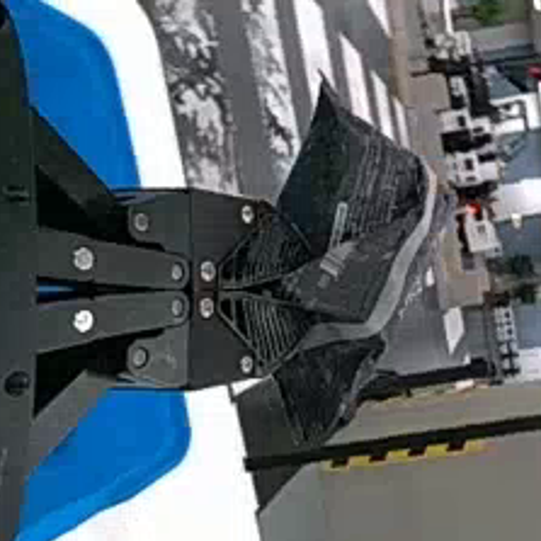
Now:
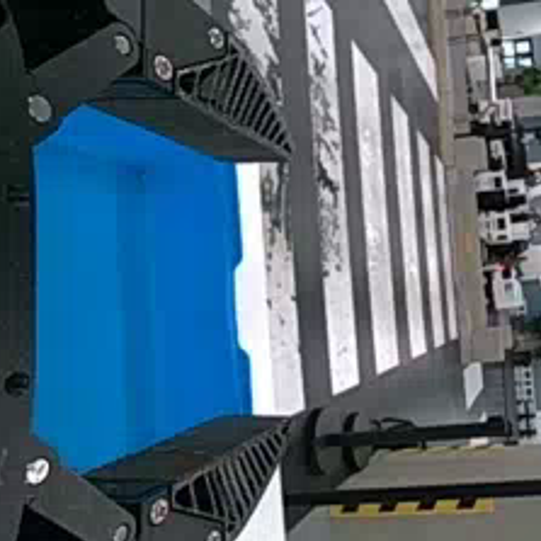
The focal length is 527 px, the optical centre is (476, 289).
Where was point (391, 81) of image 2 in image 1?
[338, 17]
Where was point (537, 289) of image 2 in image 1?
[510, 229]
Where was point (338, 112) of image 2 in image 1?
[282, 53]
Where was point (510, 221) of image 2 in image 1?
[478, 162]
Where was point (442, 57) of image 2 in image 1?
out of view
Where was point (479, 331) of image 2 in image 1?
[455, 275]
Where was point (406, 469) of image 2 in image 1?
[393, 418]
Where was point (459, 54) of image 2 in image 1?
out of view
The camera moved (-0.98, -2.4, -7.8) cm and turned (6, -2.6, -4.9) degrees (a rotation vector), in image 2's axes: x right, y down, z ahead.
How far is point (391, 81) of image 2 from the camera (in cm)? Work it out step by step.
Same point in image 1: (338, 17)
Lens distortion: small
Corrected for the turn = (338, 17) rotated by (-6, 2.6, 4.9) degrees = (389, 77)
Parallax in y = 77 - 81 = -4 px, too small to triangulate
Depth: about 445.4 cm
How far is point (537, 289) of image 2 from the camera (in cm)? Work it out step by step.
Same point in image 1: (510, 229)
Lens distortion: small
Corrected for the turn = (510, 229) rotated by (-6, 2.6, 4.9) degrees = (536, 288)
Parallax in x = 536 - 537 = -1 px, too small to triangulate
Depth: about 1244.5 cm
